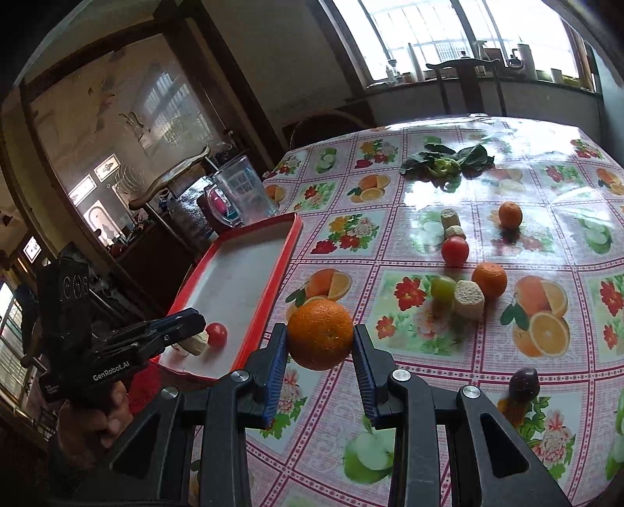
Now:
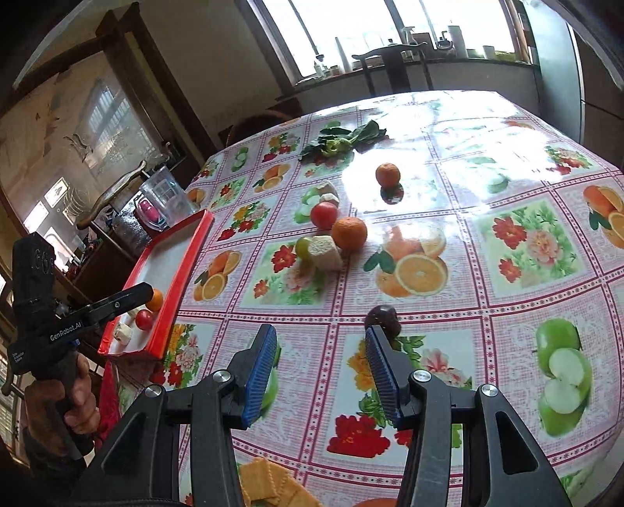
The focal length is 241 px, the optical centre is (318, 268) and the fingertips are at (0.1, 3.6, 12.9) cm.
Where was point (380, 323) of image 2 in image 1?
[529, 388]
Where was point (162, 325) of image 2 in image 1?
[249, 347]
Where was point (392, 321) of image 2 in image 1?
[536, 385]
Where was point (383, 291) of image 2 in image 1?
[519, 348]
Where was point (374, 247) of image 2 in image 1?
[508, 298]
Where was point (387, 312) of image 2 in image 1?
[533, 377]
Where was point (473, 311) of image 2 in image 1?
[584, 374]
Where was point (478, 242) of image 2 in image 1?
[590, 306]
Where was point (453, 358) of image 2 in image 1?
[567, 418]
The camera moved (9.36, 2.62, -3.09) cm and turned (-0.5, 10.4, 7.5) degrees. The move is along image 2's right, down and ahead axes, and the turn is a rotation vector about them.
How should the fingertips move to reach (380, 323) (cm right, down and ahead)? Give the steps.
In image 1: (529, 388)
Lens distortion: too large to triangulate
Estimated depth ≈ 16.3 cm
Right of the camera ≈ 4.4 cm
Down from the camera ≈ 3.9 cm
From the fingertips = (right, down, depth) − fingertips = (4.4, 3.9, 16.3) − (0.1, 3.6, 12.9) = (4.3, 0.3, 3.4) cm
Would the fingertips close on that exact spot? no
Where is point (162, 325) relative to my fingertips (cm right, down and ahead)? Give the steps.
In image 1: (249, 347)
Lens distortion: too large to triangulate
Estimated depth ≈ 25.4 cm
Right of the camera ≈ -19.9 cm
Down from the camera ≈ 7.2 cm
From the fingertips = (right, down, depth) − fingertips = (-19.9, 7.2, 25.4) − (0.1, 3.6, 12.9) = (-20.0, 3.6, 12.5) cm
Would the fingertips close on that exact spot? no
